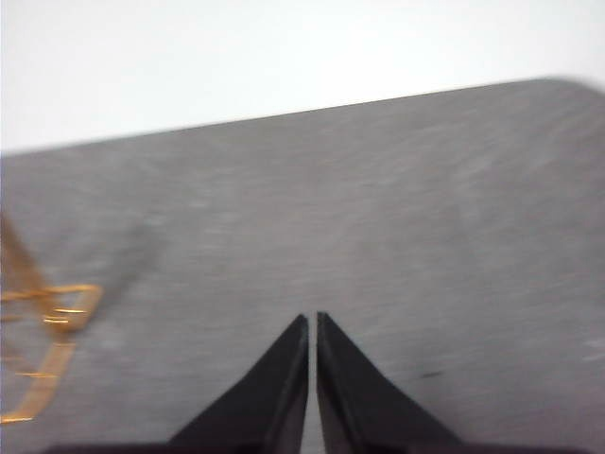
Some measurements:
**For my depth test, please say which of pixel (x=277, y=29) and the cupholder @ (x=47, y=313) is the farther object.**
pixel (x=277, y=29)

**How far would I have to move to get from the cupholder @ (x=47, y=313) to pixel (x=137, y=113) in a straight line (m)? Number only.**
0.468

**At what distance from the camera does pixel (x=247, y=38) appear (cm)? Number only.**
63.9

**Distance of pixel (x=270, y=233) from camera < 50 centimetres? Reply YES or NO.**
YES.

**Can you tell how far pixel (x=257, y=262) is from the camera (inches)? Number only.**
14.4

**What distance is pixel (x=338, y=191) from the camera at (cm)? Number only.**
45.4

